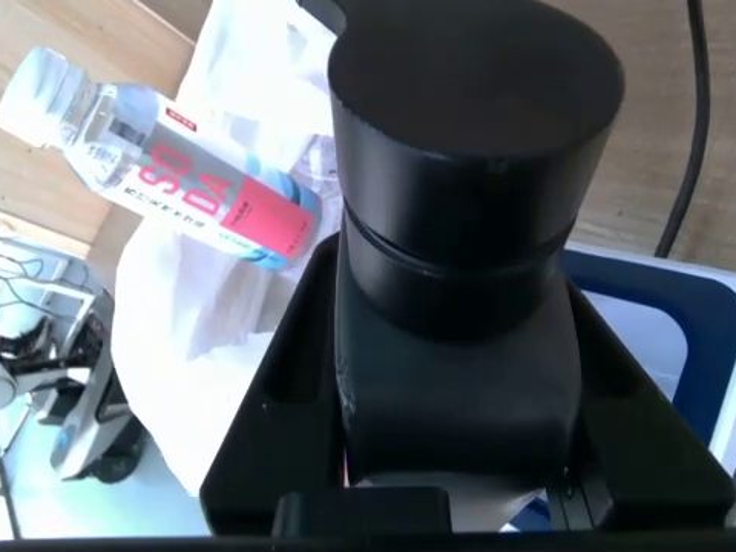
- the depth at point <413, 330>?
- ~3.0 in.
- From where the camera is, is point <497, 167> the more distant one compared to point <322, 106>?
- Nope.
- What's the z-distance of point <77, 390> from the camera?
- ~72.3 in.
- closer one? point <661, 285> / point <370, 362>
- Point <370, 362>.
